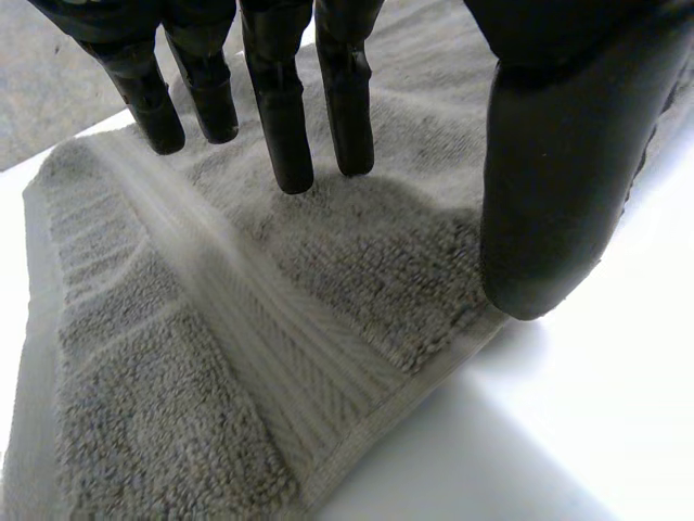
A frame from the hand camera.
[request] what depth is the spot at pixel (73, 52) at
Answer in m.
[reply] It's 0.577 metres away.
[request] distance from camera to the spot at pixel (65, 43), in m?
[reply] Close to 0.570 metres.
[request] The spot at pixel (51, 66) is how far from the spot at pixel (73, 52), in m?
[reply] Around 0.034 metres.
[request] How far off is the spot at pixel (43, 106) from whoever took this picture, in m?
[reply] About 0.583 metres.
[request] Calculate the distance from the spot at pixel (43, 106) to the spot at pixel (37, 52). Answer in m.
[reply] I get 0.068 metres.
